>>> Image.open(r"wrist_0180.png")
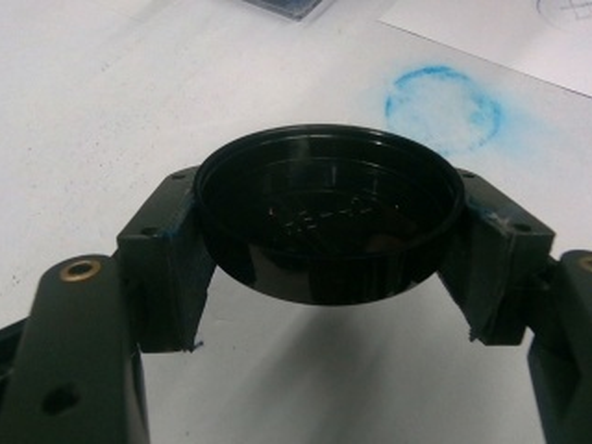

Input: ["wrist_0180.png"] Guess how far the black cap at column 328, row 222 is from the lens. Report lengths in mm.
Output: Approximately 103 millimetres
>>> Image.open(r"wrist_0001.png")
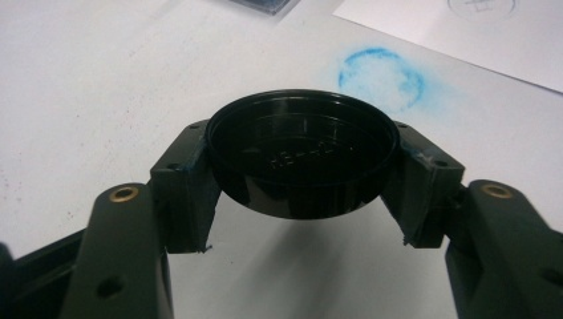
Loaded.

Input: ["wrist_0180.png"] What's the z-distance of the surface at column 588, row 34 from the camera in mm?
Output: Approximately 173 millimetres
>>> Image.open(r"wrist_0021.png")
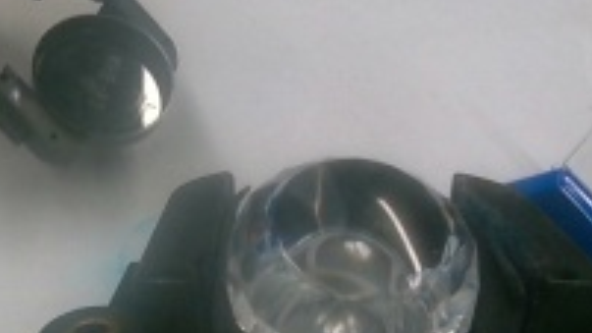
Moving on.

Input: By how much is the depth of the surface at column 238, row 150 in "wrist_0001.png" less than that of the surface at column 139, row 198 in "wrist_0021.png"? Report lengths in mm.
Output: 174 millimetres
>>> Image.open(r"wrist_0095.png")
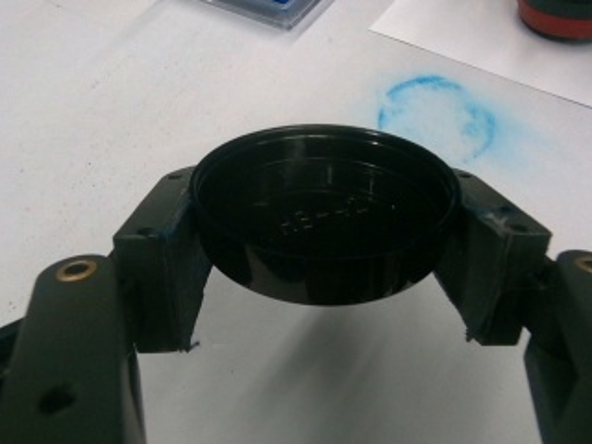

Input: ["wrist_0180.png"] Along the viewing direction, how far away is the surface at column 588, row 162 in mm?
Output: Approximately 143 millimetres
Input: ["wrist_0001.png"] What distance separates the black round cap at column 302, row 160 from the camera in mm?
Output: Approximately 101 millimetres
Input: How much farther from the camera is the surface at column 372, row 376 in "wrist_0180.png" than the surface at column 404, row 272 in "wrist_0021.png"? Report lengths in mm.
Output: 32 millimetres
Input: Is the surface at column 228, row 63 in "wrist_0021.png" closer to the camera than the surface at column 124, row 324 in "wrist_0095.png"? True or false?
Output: False
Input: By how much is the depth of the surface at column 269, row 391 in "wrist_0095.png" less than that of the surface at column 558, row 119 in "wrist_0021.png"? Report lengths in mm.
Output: 220 millimetres
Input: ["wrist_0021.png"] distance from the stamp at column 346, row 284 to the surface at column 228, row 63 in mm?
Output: Approximately 278 millimetres
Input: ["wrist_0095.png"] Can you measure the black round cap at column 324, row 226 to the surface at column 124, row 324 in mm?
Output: Approximately 52 millimetres
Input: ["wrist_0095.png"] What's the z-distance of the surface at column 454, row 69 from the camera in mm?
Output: Approximately 175 millimetres
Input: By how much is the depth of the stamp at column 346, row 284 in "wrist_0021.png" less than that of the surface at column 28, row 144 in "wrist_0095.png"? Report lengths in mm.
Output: 104 millimetres
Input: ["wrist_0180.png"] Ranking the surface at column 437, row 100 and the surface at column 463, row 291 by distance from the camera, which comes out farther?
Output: The surface at column 437, row 100
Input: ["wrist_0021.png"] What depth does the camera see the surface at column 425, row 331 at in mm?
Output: Approximately 83 millimetres
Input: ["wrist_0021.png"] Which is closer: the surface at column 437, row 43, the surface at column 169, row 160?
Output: The surface at column 169, row 160
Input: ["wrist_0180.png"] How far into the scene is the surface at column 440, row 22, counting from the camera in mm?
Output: Approximately 189 millimetres
